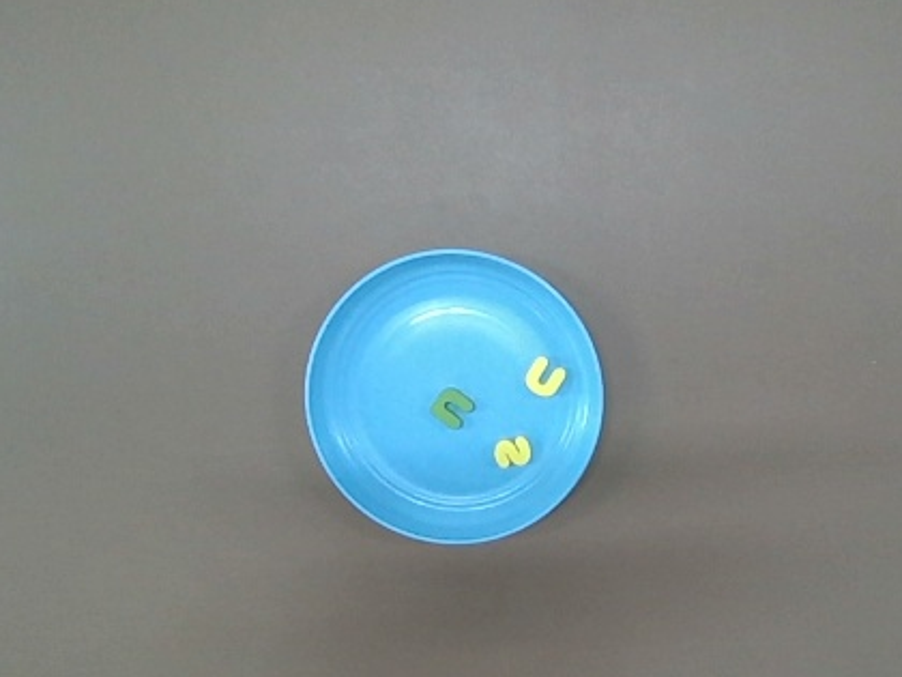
Looking at the blue plate, how wide is it, in centimeters?
=> approximately 20 centimetres
what depth is the blue plate at
Give it in centimeters.
=> approximately 57 centimetres
